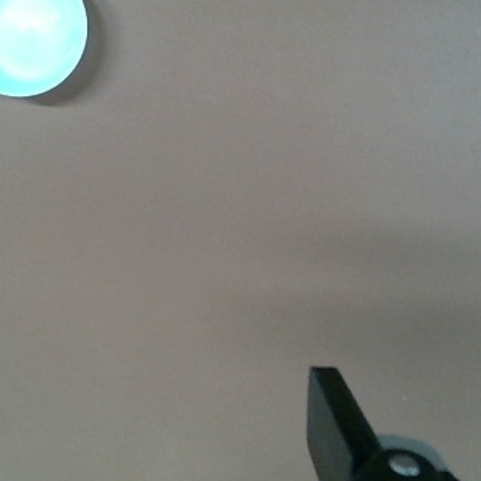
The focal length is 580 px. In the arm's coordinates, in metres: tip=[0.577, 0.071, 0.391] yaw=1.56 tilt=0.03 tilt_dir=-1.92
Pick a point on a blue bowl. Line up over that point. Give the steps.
Blue bowl: at (15, 14)
Spot straight below the gripper: (176, 186)
Offset right in the picture ≈ -0.145 m
Offset up in the picture ≈ 0.160 m
Picture right, in the arm's axes = (cos(yaw), sin(yaw)) = (cos(1.56), sin(1.56)) = (0.011, 1.000)
Picture up, in the arm's axes = (-sin(yaw), cos(yaw)) = (-1.000, 0.011)
Move = offset right × picture right + offset up × picture up = -0.145 × (0.011, 1.000) + 0.160 × (-1.000, 0.011) = (-0.162, -0.143) m
Goal = tip + move = (0.577, 0.071) + (-0.162, -0.143) = (0.415, -0.072) m
Length of the move = √((-0.162)² + (-0.143)²) = 0.216 m
Lined up already (within 0.02 m)? 0.216 ≥ 0.02, so no
